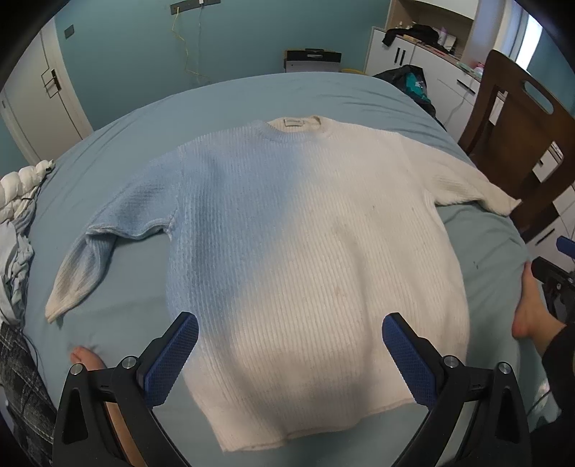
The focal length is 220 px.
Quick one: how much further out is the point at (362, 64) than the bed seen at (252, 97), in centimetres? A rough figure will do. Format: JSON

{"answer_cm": 73}

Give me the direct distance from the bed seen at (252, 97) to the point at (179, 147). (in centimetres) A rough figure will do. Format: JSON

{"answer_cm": 32}

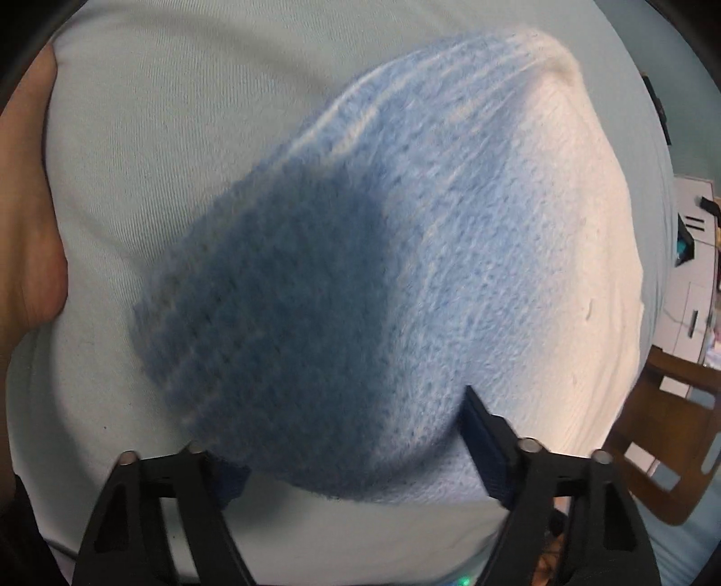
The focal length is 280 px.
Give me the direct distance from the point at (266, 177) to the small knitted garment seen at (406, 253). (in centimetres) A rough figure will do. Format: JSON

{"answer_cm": 5}

